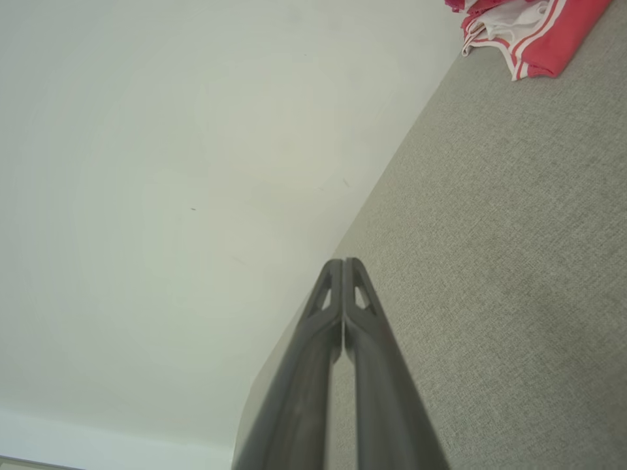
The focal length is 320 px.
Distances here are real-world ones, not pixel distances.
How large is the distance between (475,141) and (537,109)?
0.060m

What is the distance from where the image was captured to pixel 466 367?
0.598ft

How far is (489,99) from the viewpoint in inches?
10.97

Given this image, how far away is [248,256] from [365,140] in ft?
1.142

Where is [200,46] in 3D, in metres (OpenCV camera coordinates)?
(-0.176, -0.298, 0.551)

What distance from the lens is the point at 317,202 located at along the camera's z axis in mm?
660

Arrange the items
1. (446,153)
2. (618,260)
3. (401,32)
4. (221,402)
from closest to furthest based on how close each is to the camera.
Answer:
(618,260), (446,153), (401,32), (221,402)

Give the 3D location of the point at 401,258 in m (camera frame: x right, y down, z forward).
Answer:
(0.087, 0.023, 0.307)

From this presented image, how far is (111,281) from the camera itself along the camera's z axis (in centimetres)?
76.2

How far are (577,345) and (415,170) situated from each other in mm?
268

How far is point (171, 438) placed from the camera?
1.050 metres

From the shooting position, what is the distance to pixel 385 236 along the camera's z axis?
367 mm

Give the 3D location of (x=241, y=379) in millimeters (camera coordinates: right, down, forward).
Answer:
(-205, 411, 910)

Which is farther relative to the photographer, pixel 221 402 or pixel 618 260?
pixel 221 402

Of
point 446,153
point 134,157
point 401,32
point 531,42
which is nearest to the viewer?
point 531,42

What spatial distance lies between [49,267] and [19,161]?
0.736 feet

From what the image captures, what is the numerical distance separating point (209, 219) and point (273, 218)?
0.129m

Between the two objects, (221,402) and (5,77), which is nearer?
(5,77)

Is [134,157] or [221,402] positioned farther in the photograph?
[221,402]

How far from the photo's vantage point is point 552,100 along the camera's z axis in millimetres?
204

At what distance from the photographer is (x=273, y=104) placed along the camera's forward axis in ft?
1.915

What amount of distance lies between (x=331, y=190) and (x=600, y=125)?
1.649ft

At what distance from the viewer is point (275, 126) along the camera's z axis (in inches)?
23.60
